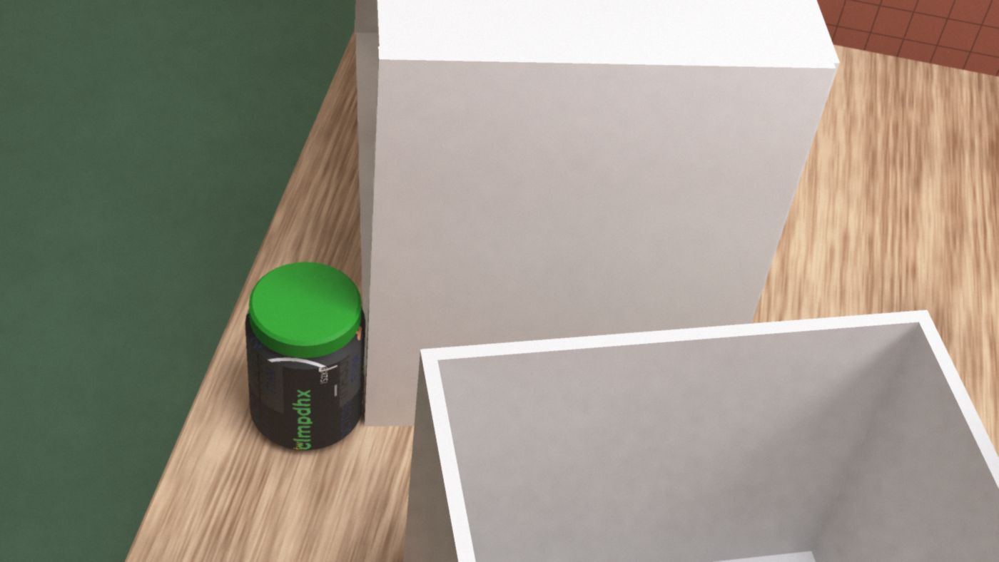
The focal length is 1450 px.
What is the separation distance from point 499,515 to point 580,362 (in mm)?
134

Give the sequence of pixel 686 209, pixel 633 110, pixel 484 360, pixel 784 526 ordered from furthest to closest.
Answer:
pixel 784 526 → pixel 686 209 → pixel 633 110 → pixel 484 360

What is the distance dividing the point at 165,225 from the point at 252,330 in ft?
3.695

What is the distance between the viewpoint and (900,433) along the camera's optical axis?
0.762 metres

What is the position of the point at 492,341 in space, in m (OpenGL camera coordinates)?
(-0.005, -0.036, -0.876)

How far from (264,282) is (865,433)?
14.04 inches

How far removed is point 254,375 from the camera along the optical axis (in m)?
0.873

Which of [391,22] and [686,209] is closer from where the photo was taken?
[391,22]

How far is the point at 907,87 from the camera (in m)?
1.214

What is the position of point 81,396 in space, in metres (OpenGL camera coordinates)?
(-0.498, -0.137, -1.733)

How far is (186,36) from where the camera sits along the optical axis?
219.7 cm

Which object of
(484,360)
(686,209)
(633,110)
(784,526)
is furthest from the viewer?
(784,526)

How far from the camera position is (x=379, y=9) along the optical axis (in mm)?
735

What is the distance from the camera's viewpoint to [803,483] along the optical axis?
832mm

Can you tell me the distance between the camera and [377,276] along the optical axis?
824 mm

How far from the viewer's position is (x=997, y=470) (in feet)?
2.213

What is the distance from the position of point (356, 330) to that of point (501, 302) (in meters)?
0.087

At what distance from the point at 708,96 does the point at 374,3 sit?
482mm

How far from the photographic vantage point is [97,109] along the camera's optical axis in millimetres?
2071

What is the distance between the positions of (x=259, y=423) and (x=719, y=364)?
0.317 meters

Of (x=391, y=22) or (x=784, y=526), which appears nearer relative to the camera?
(x=391, y=22)

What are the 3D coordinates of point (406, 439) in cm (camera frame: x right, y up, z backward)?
(-5.9, -10.1, -92.5)
